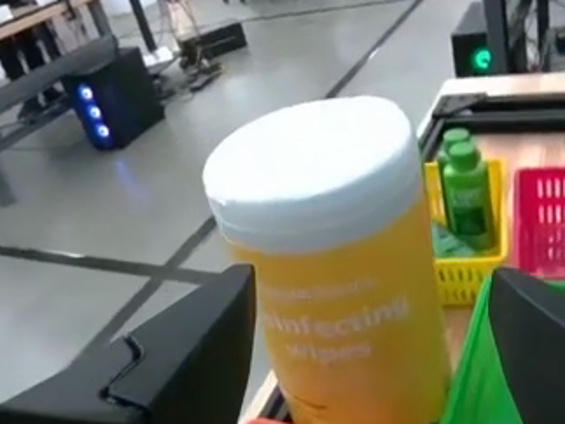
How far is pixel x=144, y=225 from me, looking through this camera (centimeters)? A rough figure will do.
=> 267 centimeters
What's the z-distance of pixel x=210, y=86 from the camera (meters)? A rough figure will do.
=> 4.23 meters
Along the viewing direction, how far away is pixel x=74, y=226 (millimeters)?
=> 2854 millimeters
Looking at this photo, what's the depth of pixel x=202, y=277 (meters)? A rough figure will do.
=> 2.17 meters
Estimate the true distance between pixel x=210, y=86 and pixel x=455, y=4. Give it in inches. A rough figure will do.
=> 78 inches
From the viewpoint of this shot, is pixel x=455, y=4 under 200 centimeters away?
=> No
